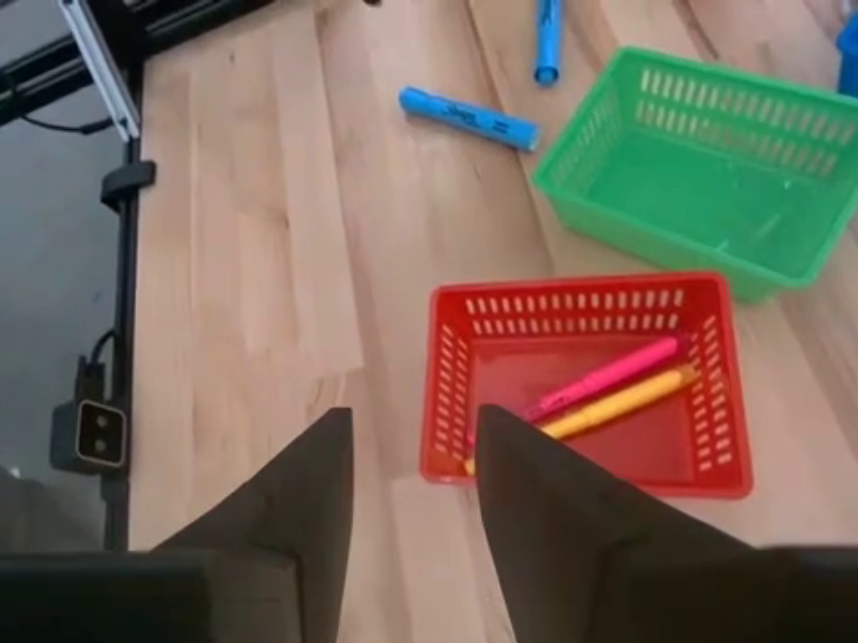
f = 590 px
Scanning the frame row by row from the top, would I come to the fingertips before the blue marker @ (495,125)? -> no
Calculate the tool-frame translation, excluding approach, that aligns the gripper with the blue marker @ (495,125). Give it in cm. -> right 8.5 cm and up 4.5 cm
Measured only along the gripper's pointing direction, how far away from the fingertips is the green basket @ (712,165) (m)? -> roughly 0.290 m
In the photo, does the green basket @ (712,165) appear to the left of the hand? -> no
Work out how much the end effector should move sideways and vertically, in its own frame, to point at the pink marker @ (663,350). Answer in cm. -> right 15.7 cm and down 6.9 cm
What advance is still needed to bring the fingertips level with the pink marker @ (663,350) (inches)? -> roughly 8.0 in
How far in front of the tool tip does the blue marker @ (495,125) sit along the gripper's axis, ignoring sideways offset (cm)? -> roughly 35.3 cm
